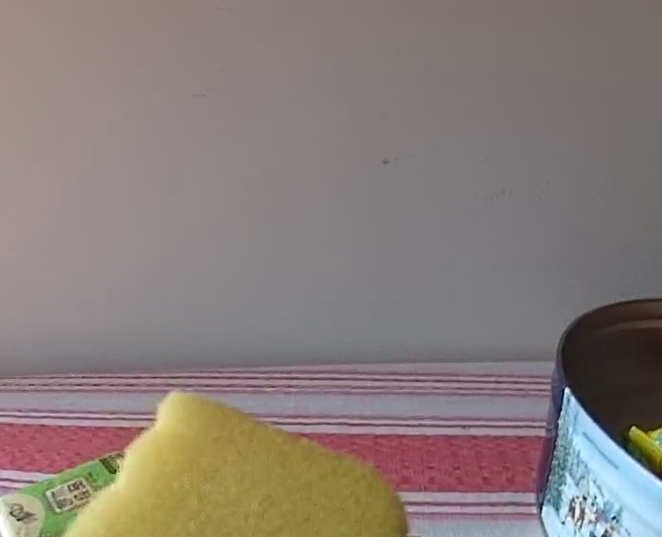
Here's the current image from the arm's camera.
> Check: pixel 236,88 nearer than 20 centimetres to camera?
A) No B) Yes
A) No
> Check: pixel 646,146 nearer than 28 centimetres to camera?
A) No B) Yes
A) No
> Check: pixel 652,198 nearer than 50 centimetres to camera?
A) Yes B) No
A) Yes
